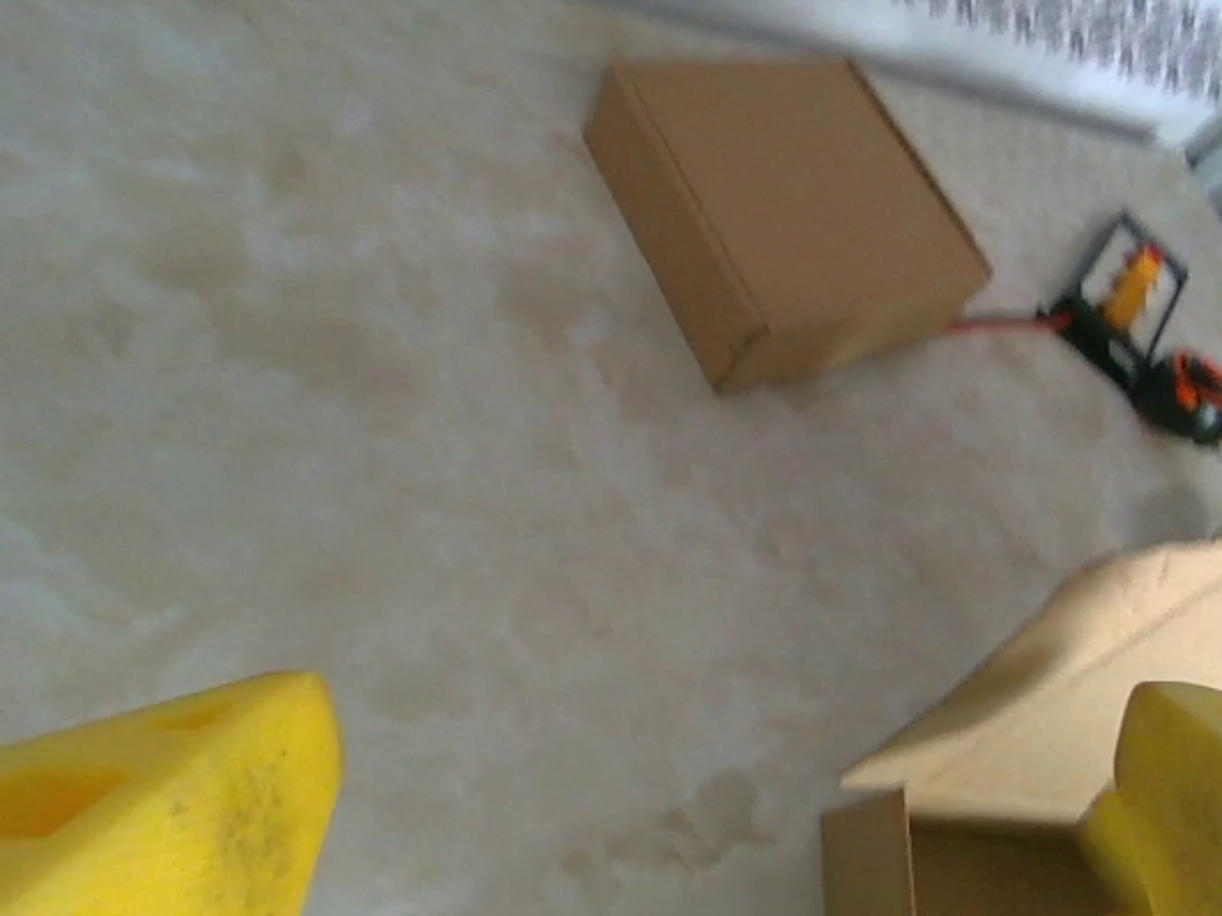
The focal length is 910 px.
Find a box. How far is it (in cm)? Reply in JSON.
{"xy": [806, 247], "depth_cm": 40.9}
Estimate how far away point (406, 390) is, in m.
0.343
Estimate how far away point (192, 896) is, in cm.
7.1
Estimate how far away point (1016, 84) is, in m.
0.715
